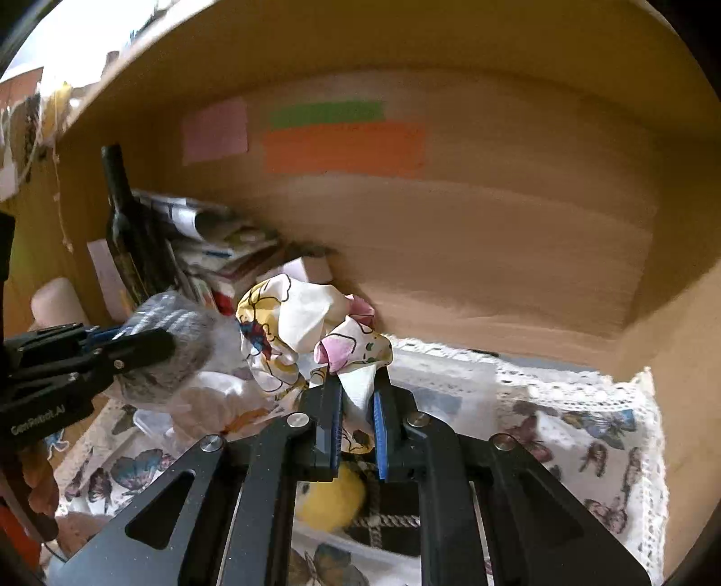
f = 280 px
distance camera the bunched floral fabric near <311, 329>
0.106 metres
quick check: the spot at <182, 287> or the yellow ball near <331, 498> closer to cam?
The yellow ball near <331, 498>
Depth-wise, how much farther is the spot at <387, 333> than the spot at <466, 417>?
0.158 metres
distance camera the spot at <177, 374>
0.133 metres
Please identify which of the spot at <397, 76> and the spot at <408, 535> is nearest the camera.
The spot at <408, 535>
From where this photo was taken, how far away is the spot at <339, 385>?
0.096 metres
